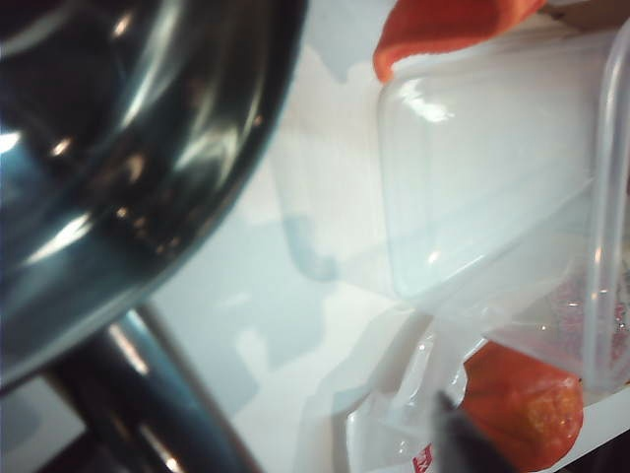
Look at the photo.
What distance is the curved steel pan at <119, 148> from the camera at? Roughly 14.0 cm.
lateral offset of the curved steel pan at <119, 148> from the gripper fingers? Should be 5.5 cm left.
